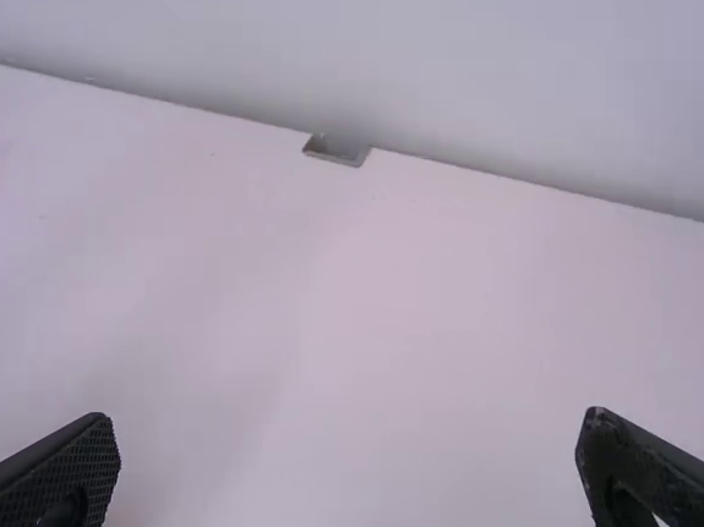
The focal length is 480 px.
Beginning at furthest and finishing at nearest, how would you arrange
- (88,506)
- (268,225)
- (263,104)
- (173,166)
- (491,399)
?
(263,104), (173,166), (268,225), (491,399), (88,506)

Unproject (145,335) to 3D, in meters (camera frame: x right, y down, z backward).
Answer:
(-0.160, 0.056, -0.367)

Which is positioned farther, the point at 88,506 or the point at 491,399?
the point at 491,399

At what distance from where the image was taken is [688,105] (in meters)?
0.340

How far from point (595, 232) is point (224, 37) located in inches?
15.15

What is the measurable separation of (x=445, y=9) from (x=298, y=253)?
220 millimetres

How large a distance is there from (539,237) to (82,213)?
1.358 feet

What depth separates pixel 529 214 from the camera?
0.407 metres

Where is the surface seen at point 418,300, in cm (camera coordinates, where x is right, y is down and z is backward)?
(5.0, 2.8, -36.6)

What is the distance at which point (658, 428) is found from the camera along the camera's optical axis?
299 mm

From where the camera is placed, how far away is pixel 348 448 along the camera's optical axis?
12.09 inches

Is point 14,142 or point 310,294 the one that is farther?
point 14,142

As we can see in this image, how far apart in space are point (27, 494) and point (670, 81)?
0.409 m

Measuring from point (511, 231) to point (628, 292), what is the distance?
97 mm

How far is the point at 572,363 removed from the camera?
32.8 centimetres

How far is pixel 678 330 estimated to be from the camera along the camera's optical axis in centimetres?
33.5

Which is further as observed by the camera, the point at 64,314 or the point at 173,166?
the point at 173,166

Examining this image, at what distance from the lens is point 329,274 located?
1.268ft

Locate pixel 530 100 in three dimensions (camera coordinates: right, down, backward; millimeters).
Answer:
(144, -131, -388)

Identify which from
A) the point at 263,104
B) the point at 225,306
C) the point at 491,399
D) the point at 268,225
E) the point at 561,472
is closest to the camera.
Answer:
the point at 561,472

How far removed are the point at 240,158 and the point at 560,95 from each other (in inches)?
11.56

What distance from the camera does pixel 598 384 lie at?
0.318m

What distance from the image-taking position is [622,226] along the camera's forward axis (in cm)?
39.1
